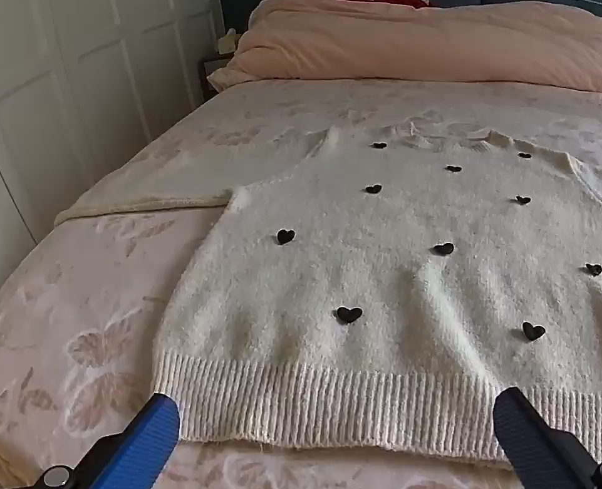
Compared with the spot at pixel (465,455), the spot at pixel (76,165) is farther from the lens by 1002 mm.
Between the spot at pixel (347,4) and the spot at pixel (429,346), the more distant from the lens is the spot at pixel (347,4).
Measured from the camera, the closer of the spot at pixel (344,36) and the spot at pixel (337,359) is the spot at pixel (337,359).
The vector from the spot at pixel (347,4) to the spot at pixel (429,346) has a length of 1258 mm.
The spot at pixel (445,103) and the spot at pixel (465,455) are 754 mm apart.
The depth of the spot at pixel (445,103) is 763 mm.
